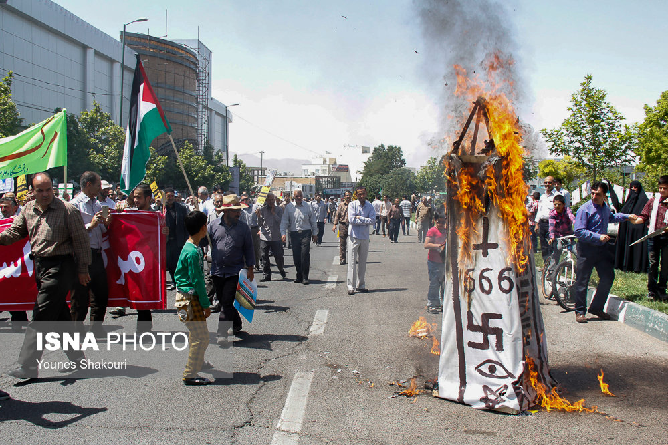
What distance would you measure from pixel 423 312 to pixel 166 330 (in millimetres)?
3664

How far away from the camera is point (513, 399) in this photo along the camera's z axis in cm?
411

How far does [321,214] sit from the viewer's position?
20328mm

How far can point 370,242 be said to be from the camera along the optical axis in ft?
69.2

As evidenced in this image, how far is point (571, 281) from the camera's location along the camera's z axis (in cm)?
827

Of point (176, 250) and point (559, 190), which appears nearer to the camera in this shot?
point (176, 250)

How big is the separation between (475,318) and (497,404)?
0.68m

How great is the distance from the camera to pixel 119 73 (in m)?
66.7

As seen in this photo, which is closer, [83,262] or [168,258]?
[83,262]

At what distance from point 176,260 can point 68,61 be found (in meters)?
56.8

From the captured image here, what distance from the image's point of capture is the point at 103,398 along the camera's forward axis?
445cm

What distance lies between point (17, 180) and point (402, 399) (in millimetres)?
12458

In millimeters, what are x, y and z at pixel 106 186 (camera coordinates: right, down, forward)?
(-3686, -580, 8602)

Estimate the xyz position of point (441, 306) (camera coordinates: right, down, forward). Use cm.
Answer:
(164, 128, 810)

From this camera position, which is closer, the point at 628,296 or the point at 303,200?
the point at 628,296

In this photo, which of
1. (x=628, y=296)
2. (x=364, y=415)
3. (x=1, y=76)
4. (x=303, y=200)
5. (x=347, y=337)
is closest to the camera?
(x=364, y=415)

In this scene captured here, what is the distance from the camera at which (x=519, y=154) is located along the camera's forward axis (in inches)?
177

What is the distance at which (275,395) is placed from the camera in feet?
14.8

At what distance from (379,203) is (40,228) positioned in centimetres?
2100

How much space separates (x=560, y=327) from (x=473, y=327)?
10.6 feet

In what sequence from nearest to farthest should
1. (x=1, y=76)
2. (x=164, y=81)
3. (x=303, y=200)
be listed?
(x=303, y=200)
(x=1, y=76)
(x=164, y=81)

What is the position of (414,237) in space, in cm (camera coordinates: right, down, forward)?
(375, 70, 2477)

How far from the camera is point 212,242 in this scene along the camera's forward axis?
6.46 m
